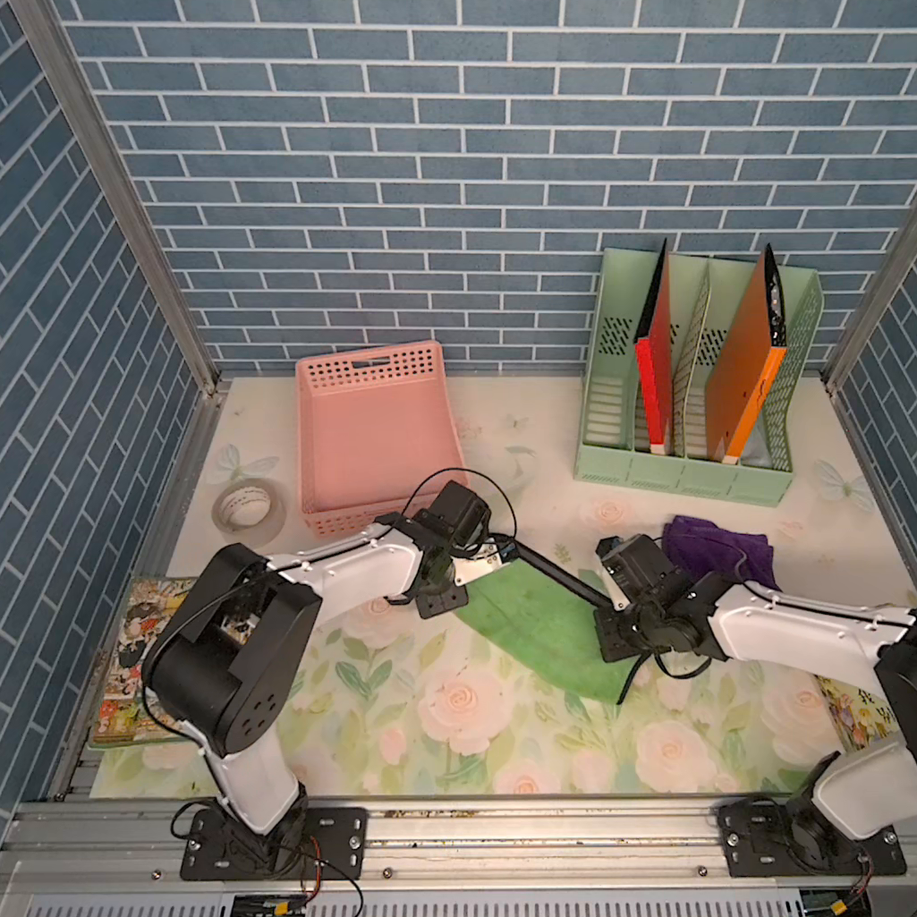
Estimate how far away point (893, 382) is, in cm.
111.1
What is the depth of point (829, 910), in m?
0.725
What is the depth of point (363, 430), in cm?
114.4
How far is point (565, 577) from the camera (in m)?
0.969
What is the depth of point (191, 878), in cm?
72.6
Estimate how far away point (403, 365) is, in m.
1.193
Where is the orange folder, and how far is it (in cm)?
(747, 371), 86.4 cm
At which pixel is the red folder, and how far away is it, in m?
(655, 327), 0.874 m
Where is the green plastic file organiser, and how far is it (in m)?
(700, 364), 1.179 m
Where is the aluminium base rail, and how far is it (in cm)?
(556, 877), 73.6 cm
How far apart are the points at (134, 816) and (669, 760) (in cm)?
64.4
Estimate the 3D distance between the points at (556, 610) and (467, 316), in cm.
53.8
